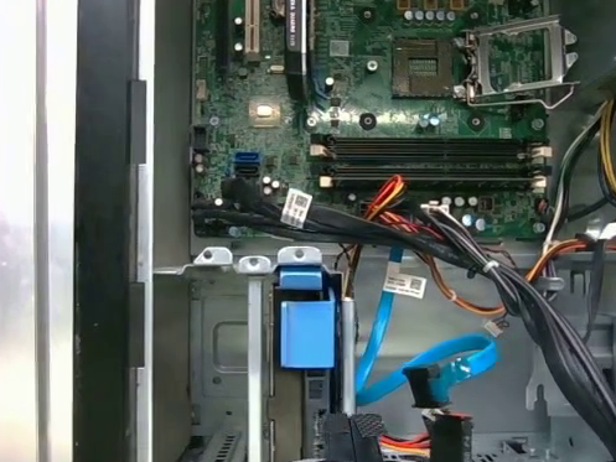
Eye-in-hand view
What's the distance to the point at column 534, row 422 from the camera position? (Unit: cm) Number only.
34.3
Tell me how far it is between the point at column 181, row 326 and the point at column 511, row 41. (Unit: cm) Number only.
29.9
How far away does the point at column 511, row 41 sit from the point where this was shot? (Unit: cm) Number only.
34.3
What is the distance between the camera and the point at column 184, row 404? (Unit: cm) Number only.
31.6
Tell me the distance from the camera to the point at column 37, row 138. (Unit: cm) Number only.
36.2
